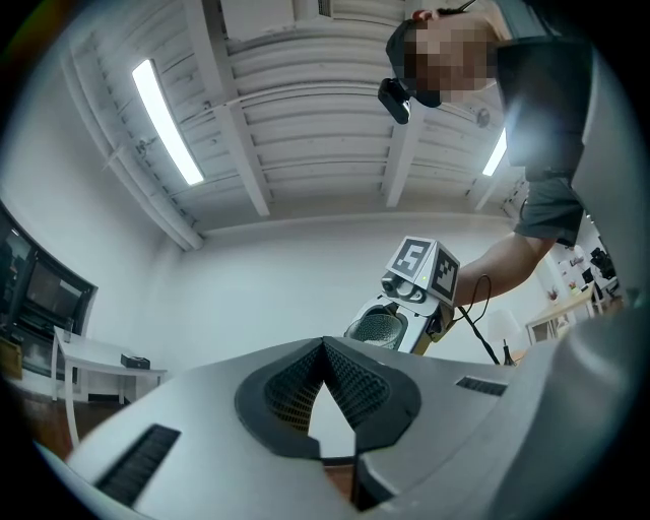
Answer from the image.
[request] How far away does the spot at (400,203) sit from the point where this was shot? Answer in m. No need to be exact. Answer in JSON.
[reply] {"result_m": 1.9}
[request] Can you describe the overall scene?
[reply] A fisheye view looks up from a gripper with dark textured fingers in a white-walled room with a beamed ceiling and long lights. On the right, a person in dark clothing and a cap leans over, with an arm reaching toward another device. Tables stand in the background on both sides.
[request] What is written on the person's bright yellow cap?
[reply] The cap is dark, not bright yellow.
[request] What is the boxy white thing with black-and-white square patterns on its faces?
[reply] It is a block of fiducial markers mounted on a handheld gripper device.
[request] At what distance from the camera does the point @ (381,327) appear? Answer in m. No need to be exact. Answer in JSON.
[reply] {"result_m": 0.2}
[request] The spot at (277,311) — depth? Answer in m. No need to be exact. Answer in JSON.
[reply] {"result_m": 1.5}
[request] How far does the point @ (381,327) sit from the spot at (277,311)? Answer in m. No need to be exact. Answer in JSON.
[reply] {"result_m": 1.5}
